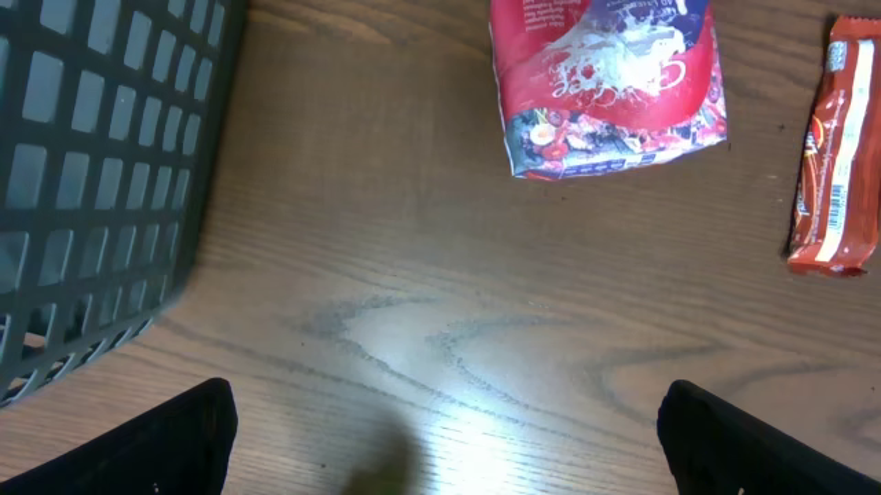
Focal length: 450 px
Q1. For alignment with the red-and-purple glossy snack pouch at pixel (610, 73), is a rightward move of the end effector required?
A1. yes

Q2. gripper pushed 50 centimeters where it points... still short of the red-and-purple glossy snack pouch at pixel (610, 73)?
A2. no

Q3. Find: distance between gripper tips and the orange-red packet. Answer in centimetres. Digits only.
A3. 35.3

Q4. To aim at the red-and-purple glossy snack pouch at pixel (610, 73), must I shift up or down in what my camera sees?
A4. up

